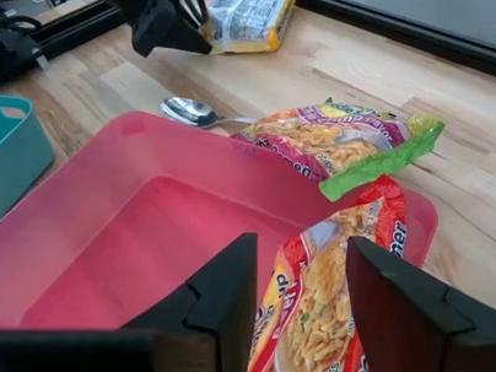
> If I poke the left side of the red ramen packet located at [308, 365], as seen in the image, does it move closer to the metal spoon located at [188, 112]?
no
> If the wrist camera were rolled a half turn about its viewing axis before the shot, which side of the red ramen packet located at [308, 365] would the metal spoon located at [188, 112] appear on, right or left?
right
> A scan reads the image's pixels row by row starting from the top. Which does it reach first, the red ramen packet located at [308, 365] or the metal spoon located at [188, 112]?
the metal spoon
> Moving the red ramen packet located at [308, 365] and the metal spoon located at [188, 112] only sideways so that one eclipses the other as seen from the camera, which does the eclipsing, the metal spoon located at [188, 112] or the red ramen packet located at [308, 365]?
the red ramen packet
